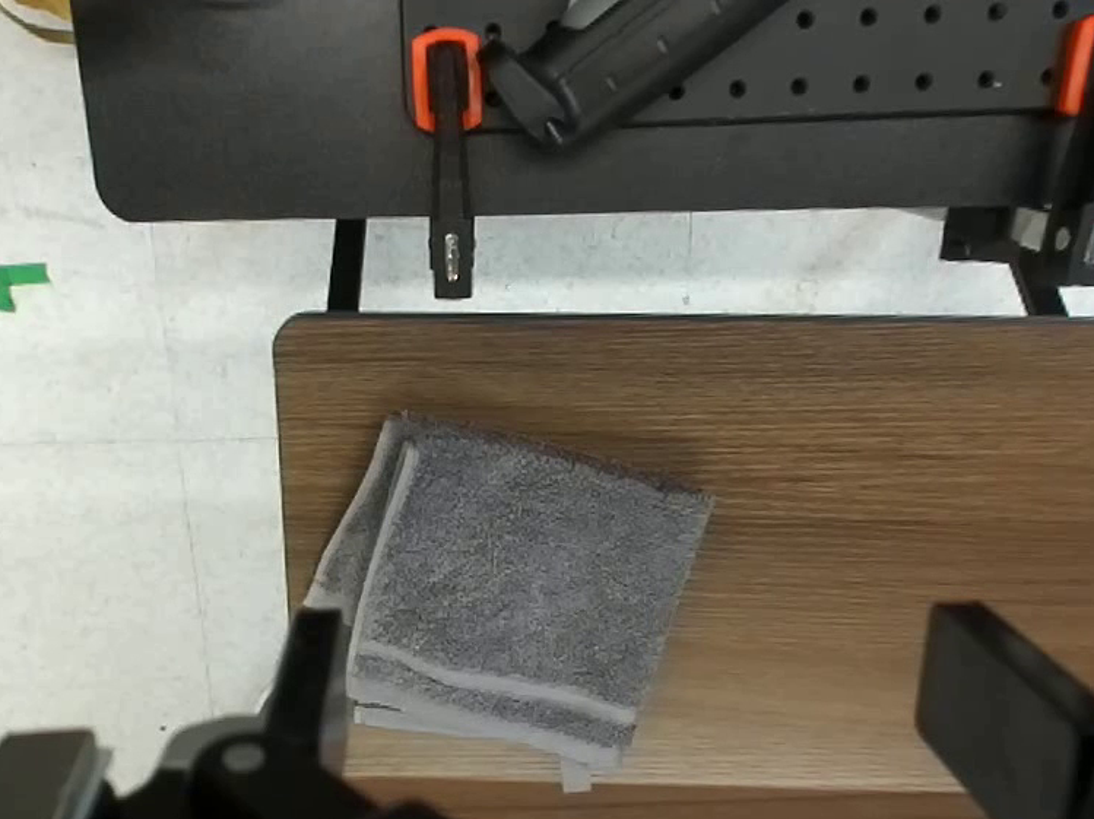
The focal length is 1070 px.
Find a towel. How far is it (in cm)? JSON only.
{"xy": [507, 559], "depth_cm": 55.2}
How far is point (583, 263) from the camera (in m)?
1.212
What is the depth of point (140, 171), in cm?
49.0
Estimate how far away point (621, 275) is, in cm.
121.6
